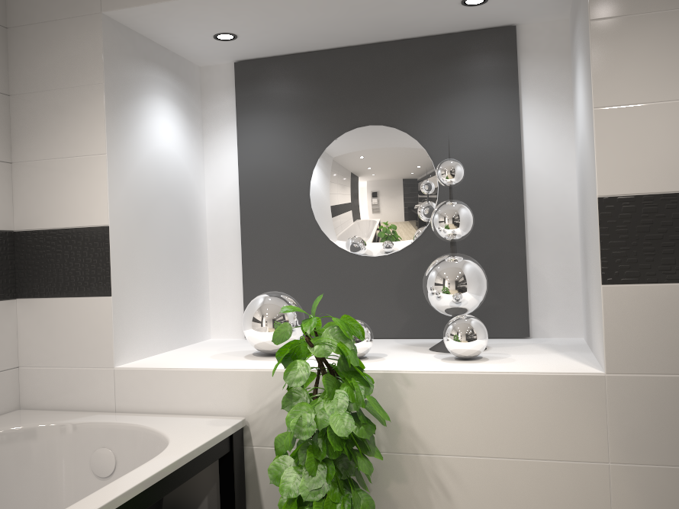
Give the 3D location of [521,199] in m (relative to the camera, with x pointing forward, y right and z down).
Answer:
(3.01, 0.80, -0.24)

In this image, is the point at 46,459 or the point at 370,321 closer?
the point at 46,459

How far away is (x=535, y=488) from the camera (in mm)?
2216

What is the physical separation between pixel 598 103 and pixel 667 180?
0.32 m

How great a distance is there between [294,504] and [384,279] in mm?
1356

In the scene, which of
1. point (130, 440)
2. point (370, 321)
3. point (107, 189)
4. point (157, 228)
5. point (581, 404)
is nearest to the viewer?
point (581, 404)

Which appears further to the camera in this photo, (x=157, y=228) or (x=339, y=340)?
(x=157, y=228)

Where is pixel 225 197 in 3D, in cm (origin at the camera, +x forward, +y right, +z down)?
(341, -58, -29)

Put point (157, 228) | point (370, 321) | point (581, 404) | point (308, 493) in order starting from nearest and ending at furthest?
point (308, 493) < point (581, 404) < point (157, 228) < point (370, 321)

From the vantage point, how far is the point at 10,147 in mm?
2742

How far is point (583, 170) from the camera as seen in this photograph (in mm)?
2605

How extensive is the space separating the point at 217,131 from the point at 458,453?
78.9 inches

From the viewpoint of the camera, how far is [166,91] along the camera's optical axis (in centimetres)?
310

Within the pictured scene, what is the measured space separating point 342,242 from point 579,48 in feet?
4.33

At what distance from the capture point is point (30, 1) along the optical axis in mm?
2712

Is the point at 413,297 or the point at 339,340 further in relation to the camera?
the point at 413,297

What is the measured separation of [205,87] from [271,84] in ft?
1.22

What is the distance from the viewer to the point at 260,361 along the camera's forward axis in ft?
8.68

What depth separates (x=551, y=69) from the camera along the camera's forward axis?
118 inches

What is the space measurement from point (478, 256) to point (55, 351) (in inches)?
72.7

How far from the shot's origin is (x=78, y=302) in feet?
8.76

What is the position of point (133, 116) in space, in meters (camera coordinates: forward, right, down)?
(2.83, -0.87, -0.58)

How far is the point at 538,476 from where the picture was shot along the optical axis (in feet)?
7.26
